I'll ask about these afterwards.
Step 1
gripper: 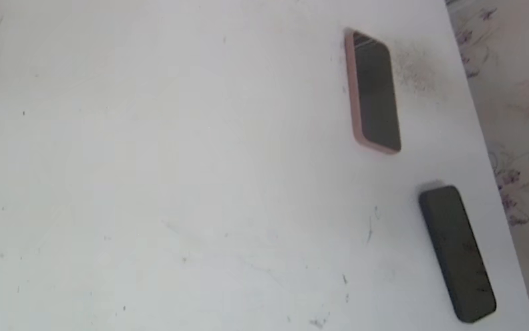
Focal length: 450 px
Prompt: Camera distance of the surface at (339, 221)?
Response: 562 mm

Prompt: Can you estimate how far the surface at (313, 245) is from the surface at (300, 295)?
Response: 54 mm

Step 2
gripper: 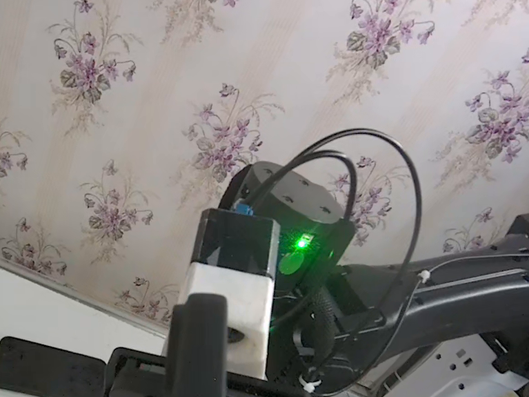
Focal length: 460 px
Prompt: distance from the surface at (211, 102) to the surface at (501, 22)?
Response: 379 mm

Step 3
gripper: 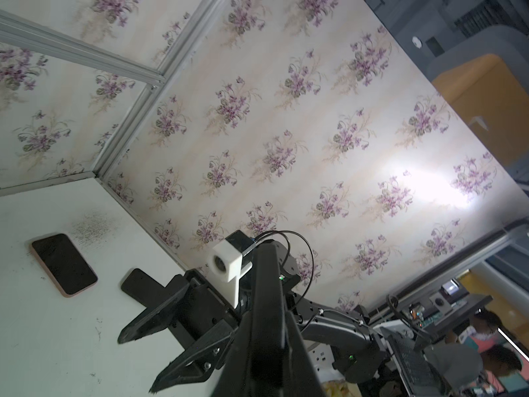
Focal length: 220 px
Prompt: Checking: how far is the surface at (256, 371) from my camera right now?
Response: 65 mm

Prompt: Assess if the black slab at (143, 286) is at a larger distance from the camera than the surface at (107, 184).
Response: No

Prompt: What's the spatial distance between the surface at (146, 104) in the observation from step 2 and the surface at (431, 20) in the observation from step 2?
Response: 388 mm

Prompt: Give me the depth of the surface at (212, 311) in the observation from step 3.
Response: 266 mm

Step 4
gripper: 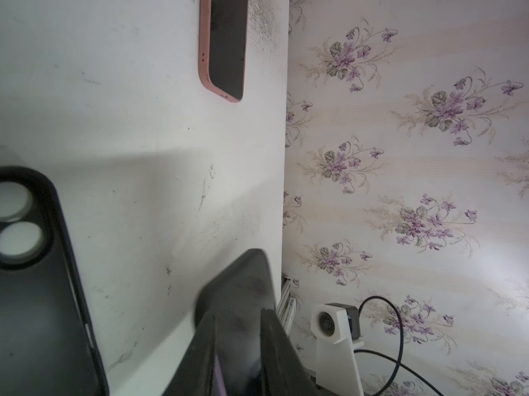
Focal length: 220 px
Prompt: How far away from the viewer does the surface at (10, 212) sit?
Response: 87 mm

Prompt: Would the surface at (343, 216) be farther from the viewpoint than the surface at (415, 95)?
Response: Yes

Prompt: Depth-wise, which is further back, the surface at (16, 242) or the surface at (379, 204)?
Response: The surface at (379, 204)

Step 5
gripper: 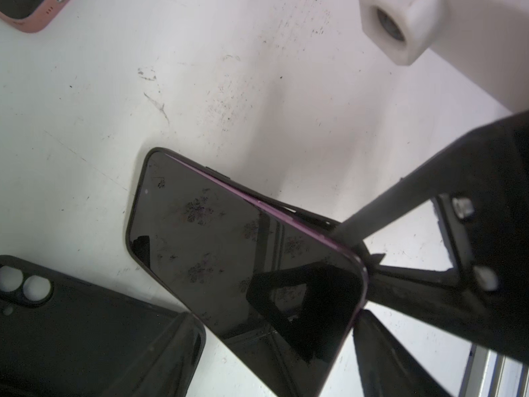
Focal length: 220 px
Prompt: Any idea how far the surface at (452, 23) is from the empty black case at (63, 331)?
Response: 257 mm

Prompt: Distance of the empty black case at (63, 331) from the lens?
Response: 156 mm

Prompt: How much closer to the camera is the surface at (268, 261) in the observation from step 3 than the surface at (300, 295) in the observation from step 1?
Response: 407 mm

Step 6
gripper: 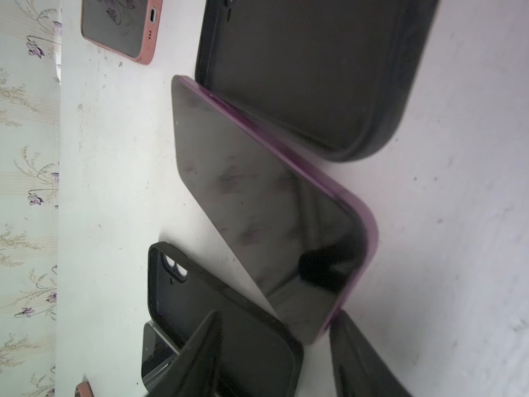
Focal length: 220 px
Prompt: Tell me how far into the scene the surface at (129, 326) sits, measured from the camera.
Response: 268 mm

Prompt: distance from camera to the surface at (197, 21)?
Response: 163 mm

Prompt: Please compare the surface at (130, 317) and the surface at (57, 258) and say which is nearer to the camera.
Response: The surface at (130, 317)

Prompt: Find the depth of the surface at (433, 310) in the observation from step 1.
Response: 634 mm

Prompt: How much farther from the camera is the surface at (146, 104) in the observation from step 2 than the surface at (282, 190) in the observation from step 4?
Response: 188 mm

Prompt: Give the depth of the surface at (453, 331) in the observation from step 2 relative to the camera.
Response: 385 mm

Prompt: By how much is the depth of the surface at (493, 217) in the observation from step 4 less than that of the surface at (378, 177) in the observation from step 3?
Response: 222 mm

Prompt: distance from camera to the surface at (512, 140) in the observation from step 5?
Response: 57 mm

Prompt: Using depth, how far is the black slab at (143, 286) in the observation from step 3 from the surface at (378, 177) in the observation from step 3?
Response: 769 mm

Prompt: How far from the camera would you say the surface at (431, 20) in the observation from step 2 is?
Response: 682 mm

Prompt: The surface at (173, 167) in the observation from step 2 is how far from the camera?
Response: 721 mm

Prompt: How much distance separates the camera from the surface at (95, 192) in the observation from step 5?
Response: 170 mm

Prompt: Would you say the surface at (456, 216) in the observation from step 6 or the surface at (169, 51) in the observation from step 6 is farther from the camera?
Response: The surface at (169, 51) in the observation from step 6

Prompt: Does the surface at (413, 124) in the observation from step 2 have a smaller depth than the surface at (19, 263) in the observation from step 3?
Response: No

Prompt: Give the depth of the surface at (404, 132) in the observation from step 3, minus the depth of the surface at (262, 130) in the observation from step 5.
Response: 473 mm

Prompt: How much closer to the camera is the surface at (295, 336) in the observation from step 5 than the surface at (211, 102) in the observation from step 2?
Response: 590 mm

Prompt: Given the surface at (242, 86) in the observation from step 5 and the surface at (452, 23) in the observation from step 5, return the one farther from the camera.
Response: The surface at (242, 86) in the observation from step 5

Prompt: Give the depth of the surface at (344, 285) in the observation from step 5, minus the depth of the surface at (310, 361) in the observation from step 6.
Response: -35 mm

